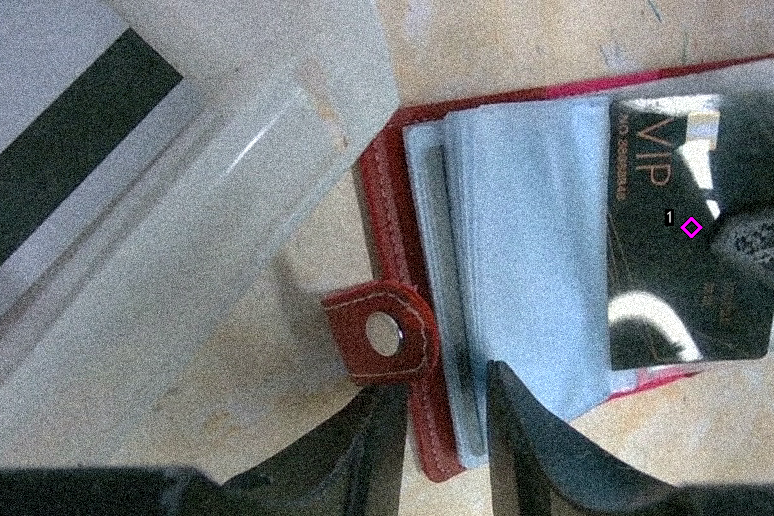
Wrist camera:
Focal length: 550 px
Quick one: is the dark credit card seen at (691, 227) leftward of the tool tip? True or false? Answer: false
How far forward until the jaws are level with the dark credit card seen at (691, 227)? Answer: about 0.045 m
